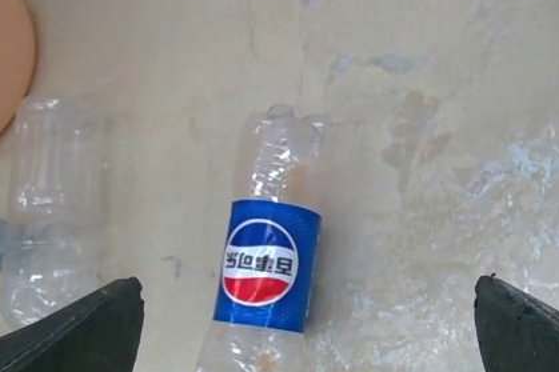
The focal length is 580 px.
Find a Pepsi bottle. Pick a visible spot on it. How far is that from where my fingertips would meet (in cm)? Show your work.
Where the fingertips would meet: at (302, 324), depth ≈ 14.8 cm
Pepsi bottle: at (250, 366), depth ≈ 33.9 cm
Forward = object depth - fingertip depth = 33.9 - 14.8 = 19.1 cm
Right of the fingertips ≈ -3.3 cm
Down from the fingertips ≈ 5.8 cm
Total distance = √(forward² + right² + down²) = √(19.1² + (-3.3)² + 5.8²) = 20.2 cm
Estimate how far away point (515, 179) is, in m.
0.379
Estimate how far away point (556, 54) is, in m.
0.392
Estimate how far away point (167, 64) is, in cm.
47.5
